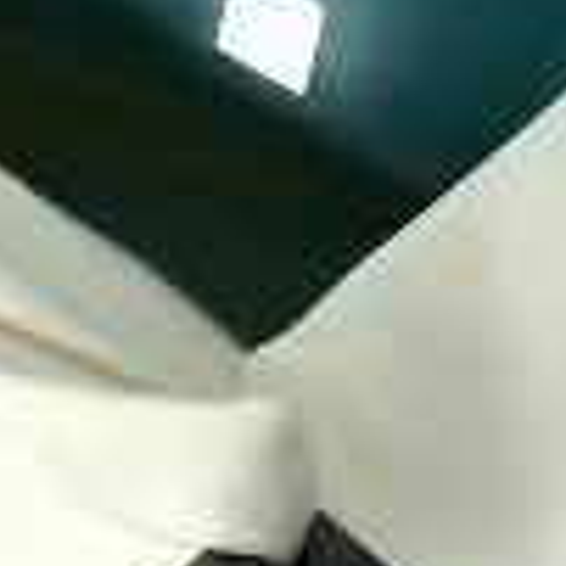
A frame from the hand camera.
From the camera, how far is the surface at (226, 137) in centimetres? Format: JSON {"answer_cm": 34.7}
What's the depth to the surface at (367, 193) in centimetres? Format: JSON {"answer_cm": 33.9}
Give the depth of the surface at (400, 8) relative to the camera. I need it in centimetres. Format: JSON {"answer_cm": 33.2}
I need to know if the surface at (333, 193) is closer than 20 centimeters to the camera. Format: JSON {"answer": false}
